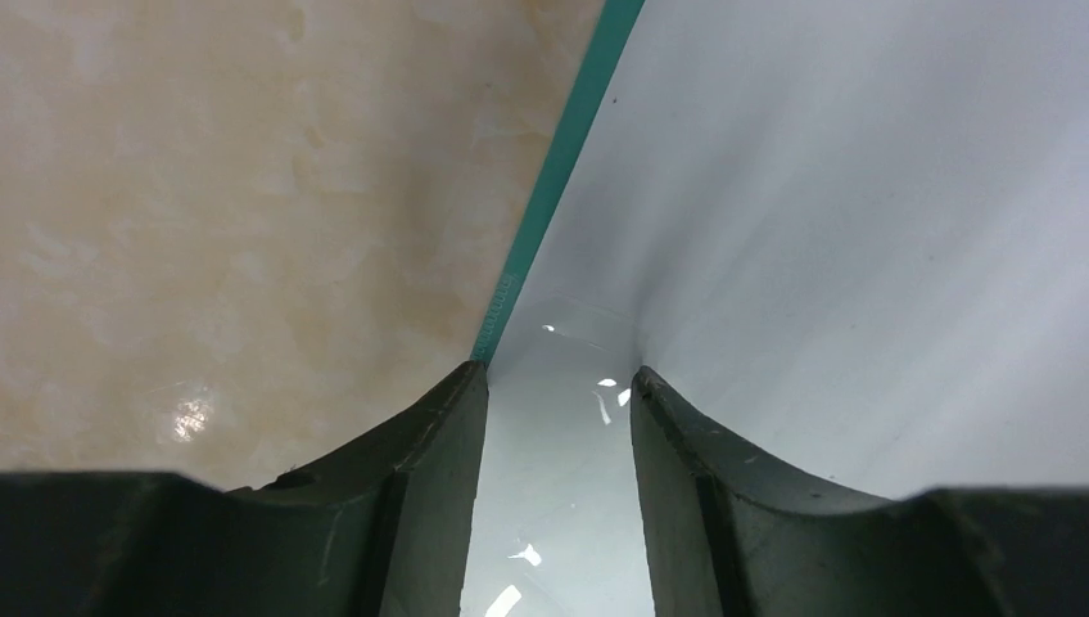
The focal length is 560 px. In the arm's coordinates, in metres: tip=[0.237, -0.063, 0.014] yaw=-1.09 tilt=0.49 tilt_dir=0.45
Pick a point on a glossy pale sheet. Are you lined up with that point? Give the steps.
Glossy pale sheet: pixel (270, 154)
Spot straight below the gripper: (553, 373)
Offset right in the picture: about -0.068 m
Offset up in the picture: about 0.058 m
Picture right, in the arm's axes = (cos(yaw), sin(yaw)) = (cos(-1.09), sin(-1.09)) = (0.462, -0.887)
Picture up, in the arm's axes = (-sin(yaw), cos(yaw)) = (0.887, 0.462)
Move = offset right * picture right + offset up * picture up = -0.068 * (0.462, -0.887) + 0.058 * (0.887, 0.462) = (0.020, 0.087) m
New position = tip + move = (0.237, -0.063) + (0.020, 0.087) = (0.257, 0.024) m
Length of the move = sqrt(0.020^2 + 0.087^2) = 0.089 m
Lined up (within 0.02 m)? 0.089 >= 0.02, so no
